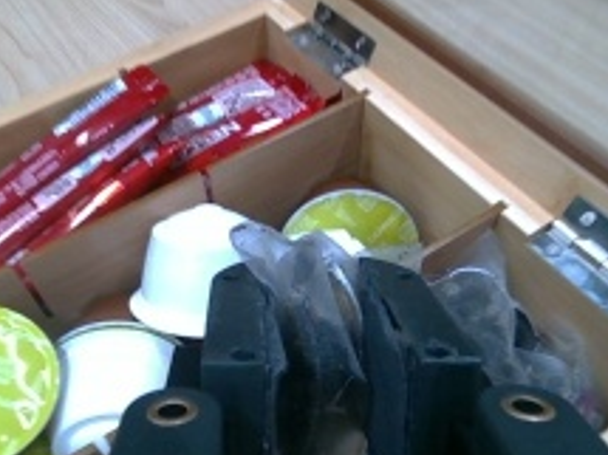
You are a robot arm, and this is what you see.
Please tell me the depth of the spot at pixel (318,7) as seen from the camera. Estimated at 26.2 cm.
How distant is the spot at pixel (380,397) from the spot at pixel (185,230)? Roughly 12.1 cm in a straight line.
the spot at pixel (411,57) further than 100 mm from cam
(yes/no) yes
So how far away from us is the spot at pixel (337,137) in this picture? It's about 23.7 cm away.
